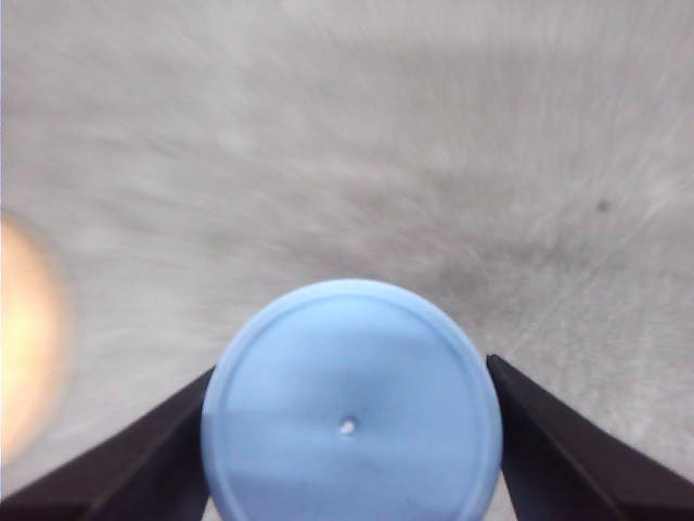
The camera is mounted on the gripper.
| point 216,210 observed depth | 25.8 cm |
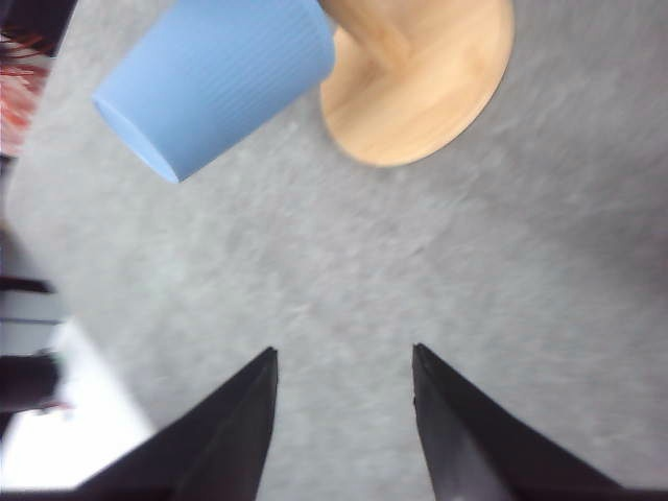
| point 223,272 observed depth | 42.5 cm |
